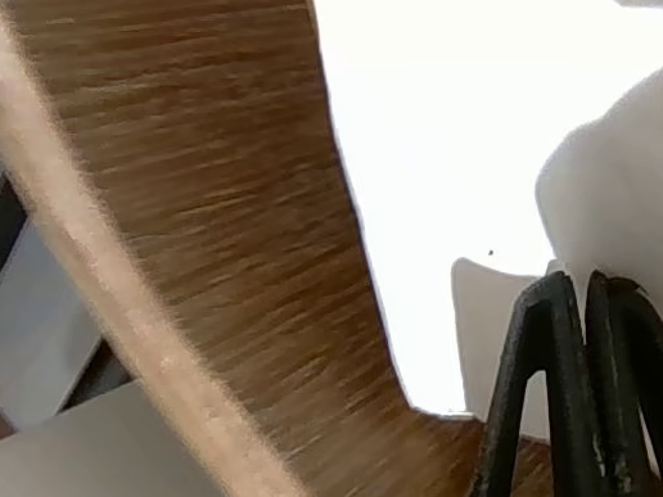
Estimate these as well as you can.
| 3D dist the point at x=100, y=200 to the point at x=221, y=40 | 2 inches. |
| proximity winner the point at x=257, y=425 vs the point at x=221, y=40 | The point at x=257, y=425. |
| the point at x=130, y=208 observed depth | 7 inches. |
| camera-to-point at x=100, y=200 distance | 7 inches. |
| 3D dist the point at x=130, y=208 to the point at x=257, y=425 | 2 inches. |
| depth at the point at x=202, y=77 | 8 inches. |
